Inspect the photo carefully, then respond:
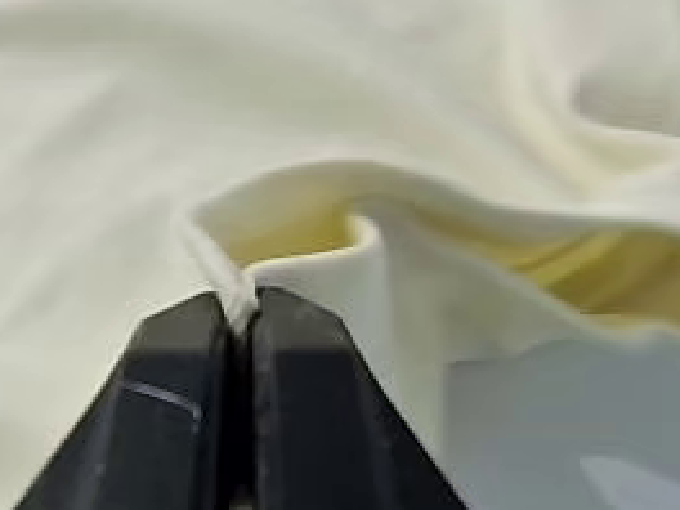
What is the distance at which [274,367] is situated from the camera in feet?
0.247

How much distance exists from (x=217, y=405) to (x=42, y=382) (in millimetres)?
113

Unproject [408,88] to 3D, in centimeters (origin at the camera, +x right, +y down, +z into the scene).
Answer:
(1.5, -3.7, 17.8)

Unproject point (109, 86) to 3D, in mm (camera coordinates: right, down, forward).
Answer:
(-64, -47, 212)

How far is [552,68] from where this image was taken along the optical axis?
0.556 feet

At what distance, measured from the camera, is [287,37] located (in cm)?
19.7

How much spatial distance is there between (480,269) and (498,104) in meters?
0.051

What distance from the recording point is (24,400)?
6.57 inches

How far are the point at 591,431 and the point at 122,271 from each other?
10.5 cm

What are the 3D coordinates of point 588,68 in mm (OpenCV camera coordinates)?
(50, -38, 168)

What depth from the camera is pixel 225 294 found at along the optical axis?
88 millimetres

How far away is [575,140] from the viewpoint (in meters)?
0.158

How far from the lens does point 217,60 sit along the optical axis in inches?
7.98

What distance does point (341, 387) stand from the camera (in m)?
0.073

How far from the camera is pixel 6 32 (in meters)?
0.235
